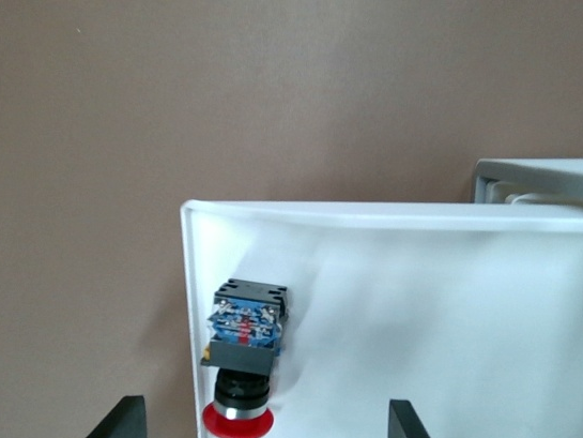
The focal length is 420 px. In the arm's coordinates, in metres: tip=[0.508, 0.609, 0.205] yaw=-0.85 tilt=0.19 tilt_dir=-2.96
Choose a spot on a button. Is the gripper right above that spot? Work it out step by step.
Button: at (244, 343)
Spot straight below the gripper: (285, 348)
Offset right in the image: about -0.018 m
Offset up in the image: about 0.008 m
Image right, in the arm's axes = (cos(yaw), sin(yaw)) = (cos(-0.85), sin(-0.85)) = (0.660, -0.751)
Image up, in the arm's axes = (-sin(yaw), cos(yaw)) = (0.751, 0.660)
Move = offset right * image right + offset up * image up = -0.018 * (0.660, -0.751) + 0.008 * (0.751, 0.660) = (-0.006, 0.019) m
New position = tip + move = (0.508, 0.609) + (-0.006, 0.019) = (0.502, 0.628) m
Length of the move = sqrt((-0.006)^2 + 0.019^2) = 0.01992 m
Lined up (within 0.02 m)? 0.01992 < 0.02, so yes
